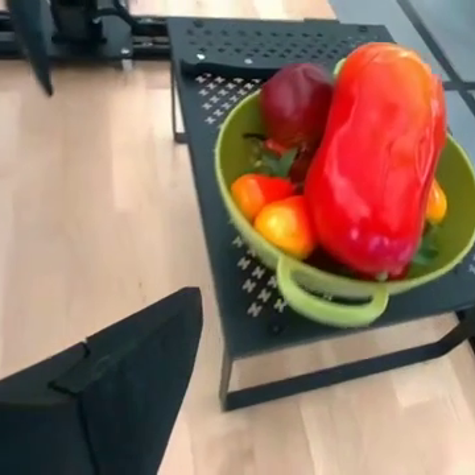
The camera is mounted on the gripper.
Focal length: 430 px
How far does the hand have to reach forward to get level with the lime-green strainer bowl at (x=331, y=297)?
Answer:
8cm
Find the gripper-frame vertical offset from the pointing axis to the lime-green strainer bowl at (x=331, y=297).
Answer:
down by 4cm
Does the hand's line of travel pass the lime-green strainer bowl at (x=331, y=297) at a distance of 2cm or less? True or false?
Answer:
false
